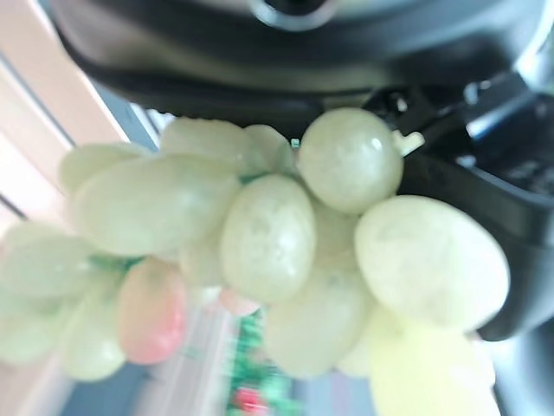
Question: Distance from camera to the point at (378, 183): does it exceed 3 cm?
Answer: Yes.

